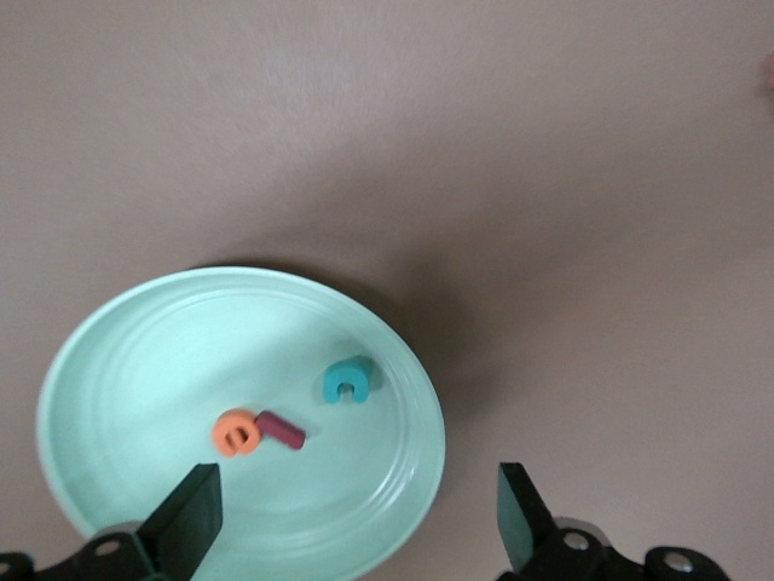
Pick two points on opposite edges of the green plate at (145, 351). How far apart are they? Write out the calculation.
True span ≈ 19.3 cm
Edge pixels: (36, 424), (443, 424)
Apparent span = 443 - 36 = 407 px
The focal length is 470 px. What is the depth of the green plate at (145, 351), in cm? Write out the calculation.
Distance from the camera = focal length × true span / apparent span = 470 × 19.3 / 407 = 22.3 cm
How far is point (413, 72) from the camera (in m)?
0.208
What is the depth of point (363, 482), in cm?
26.4
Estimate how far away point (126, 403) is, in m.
0.241
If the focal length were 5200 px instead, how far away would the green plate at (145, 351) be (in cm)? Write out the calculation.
Distance from the camera = focal length × true span / apparent span = 5200 × 19.3 / 407 = 246.6 cm
